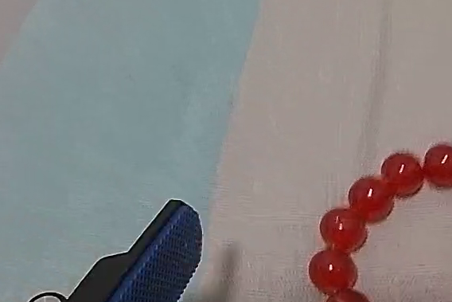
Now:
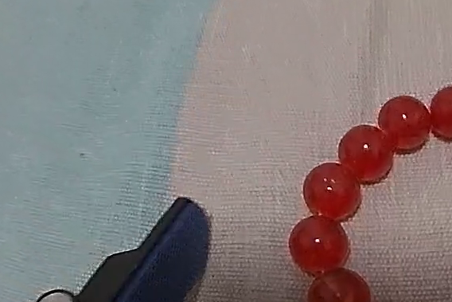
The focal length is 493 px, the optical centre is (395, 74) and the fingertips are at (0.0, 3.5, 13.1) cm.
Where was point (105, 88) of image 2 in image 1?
[149, 144]
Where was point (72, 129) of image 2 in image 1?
[121, 179]
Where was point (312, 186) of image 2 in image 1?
[327, 224]
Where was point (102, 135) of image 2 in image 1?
[149, 184]
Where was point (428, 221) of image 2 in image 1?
[420, 251]
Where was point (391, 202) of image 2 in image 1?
[391, 236]
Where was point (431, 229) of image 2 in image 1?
[423, 258]
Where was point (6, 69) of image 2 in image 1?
[57, 125]
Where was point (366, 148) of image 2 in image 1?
[370, 194]
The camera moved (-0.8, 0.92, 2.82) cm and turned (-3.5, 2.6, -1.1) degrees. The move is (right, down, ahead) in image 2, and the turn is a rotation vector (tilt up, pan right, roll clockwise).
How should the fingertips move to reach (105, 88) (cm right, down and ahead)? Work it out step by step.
In image 1: (149, 144)
Lens distortion: too large to triangulate
Depth by eye ≈ 13.9 cm
Right of the camera ≈ -9.4 cm
Down from the camera ≈ 0.4 cm
From the fingertips = (right, down, depth) − fingertips = (-9.4, 0.4, 13.9) − (0.0, 3.5, 13.1) = (-9.4, -3.1, 0.8) cm
Between the fingers? no
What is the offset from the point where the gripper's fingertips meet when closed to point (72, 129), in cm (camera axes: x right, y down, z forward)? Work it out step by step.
In image 1: (121, 179)
Lens distortion: too large to triangulate
Depth by eye ≈ 12.9 cm
Right of the camera ≈ -10.1 cm
Down from the camera ≈ 1.7 cm
From the fingertips = (right, down, depth) − fingertips = (-10.1, 1.7, 12.9) − (0.0, 3.5, 13.1) = (-10.1, -1.8, -0.2) cm
Between the fingers? no
